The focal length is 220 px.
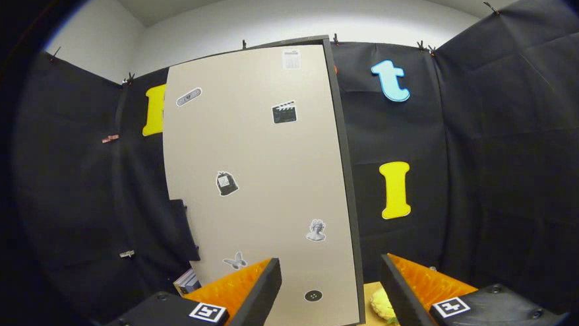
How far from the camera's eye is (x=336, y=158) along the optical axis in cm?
38.5

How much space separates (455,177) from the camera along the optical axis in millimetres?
880

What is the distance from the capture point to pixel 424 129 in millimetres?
958

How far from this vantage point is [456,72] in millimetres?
795

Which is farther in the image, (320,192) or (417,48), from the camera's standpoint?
(417,48)

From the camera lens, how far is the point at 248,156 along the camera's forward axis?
0.381 m

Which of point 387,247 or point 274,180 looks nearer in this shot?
point 274,180

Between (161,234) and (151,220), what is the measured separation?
0.091 metres

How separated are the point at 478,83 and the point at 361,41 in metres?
0.706

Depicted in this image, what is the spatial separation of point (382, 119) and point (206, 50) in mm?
1100

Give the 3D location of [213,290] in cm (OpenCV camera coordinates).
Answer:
(-4.7, 8.1, 9.9)

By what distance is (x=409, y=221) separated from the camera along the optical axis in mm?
951

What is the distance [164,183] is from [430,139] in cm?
134.0

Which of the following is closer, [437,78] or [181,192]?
[181,192]

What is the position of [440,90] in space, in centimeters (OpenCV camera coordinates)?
(83.4, -49.5, 94.8)

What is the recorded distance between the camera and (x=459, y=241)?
2.672ft

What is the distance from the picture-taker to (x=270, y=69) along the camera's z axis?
389 mm

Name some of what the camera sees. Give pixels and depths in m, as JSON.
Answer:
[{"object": "cabinet", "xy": [260, 186], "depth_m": 0.379}]
